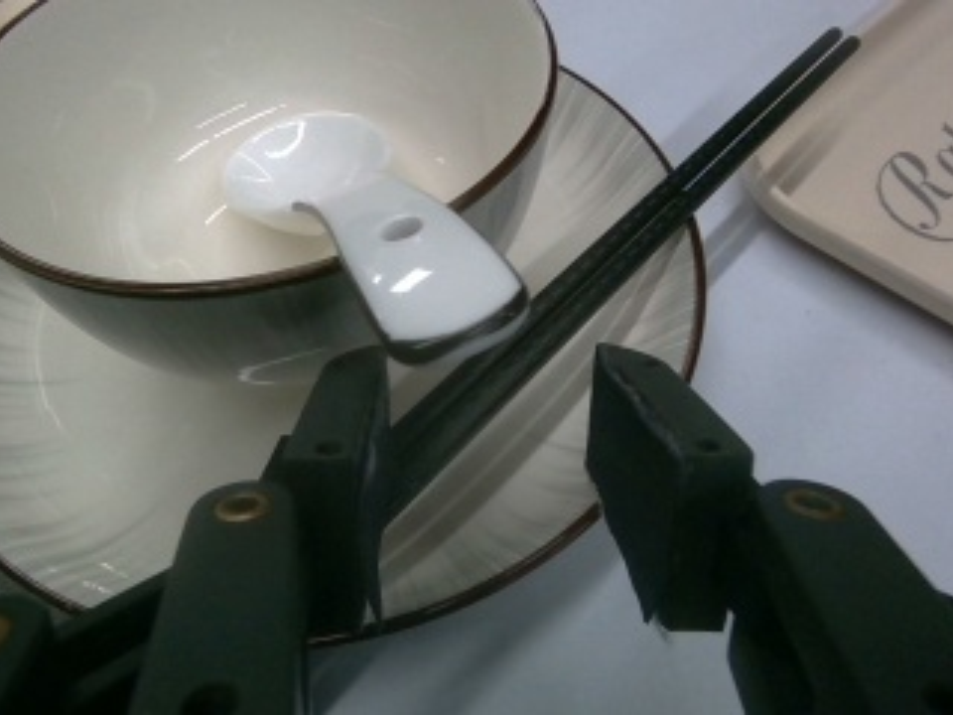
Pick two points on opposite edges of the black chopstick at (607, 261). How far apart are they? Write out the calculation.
Physical size ≈ 1.0 cm
Edges: (590, 244), (623, 278)
Size in pixels = √((623 − 590)² + (278 − 244)²) = 47 px
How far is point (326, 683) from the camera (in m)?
0.13
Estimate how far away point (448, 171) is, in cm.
16.5
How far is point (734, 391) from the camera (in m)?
0.16
